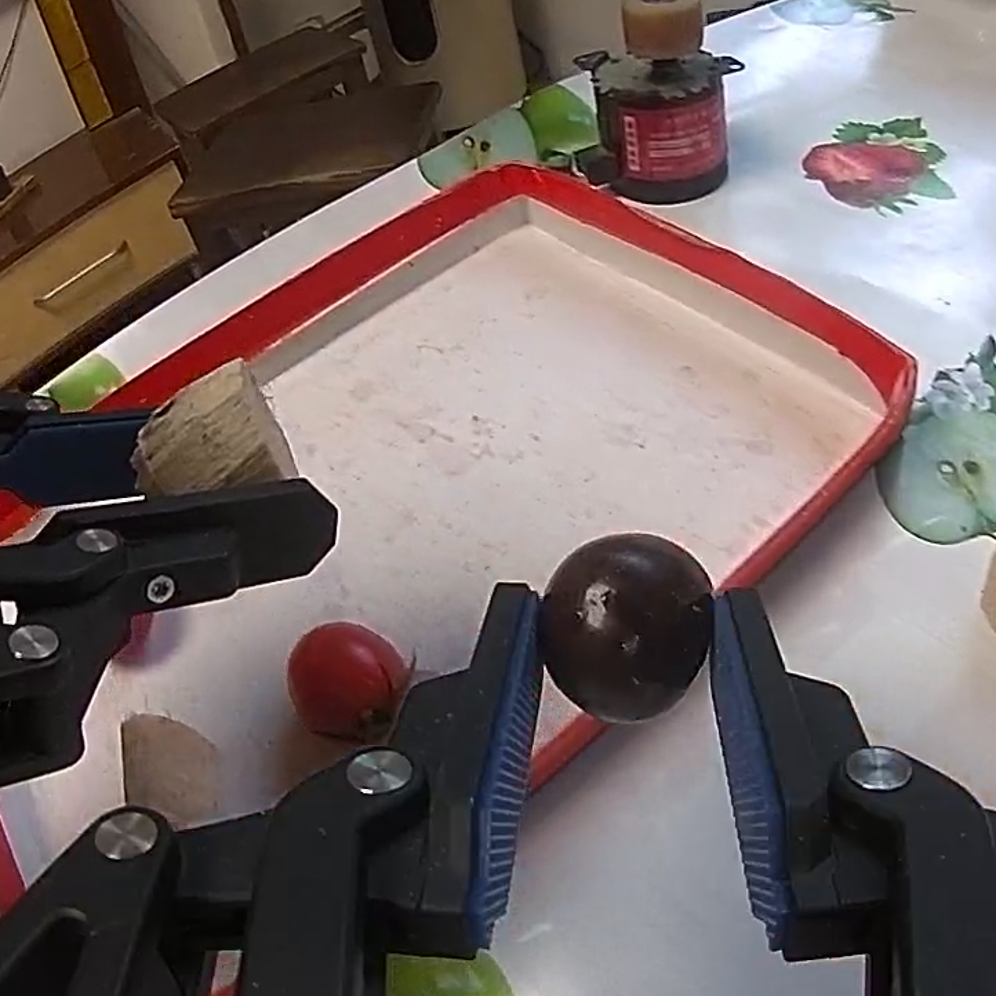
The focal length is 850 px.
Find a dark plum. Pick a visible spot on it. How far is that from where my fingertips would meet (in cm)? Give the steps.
Where the fingertips would meet: pixel (626, 626), depth: about 12.9 cm
Dark plum: pixel (629, 626), depth: about 11.0 cm
Forward = object depth - fingertip depth = 11.0 - 12.9 = -1.9 cm
Right of the fingertips: about 0.0 cm
Down from the fingertips: about -0.5 cm
Distance = sqrt(forward^2 + right^2 + down^2) = sqrt((-1.9)^2 + 0.0^2 + (-0.5)^2) = 2.0 cm
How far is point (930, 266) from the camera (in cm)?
32.2
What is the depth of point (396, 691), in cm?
19.7
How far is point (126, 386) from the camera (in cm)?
27.6
